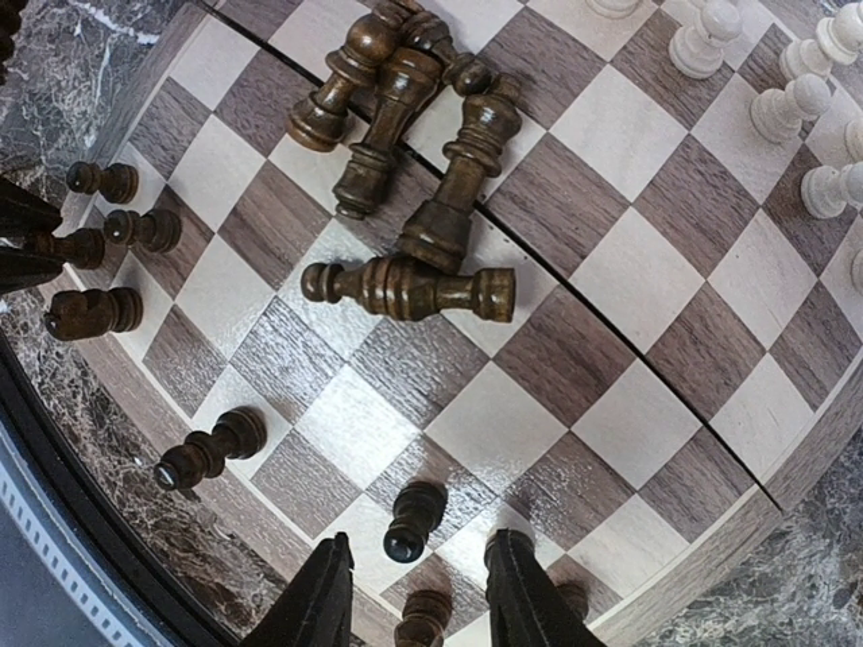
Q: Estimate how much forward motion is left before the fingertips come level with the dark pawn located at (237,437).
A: Approx. 43 millimetres.
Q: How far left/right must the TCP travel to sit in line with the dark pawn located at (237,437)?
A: 57 millimetres left.
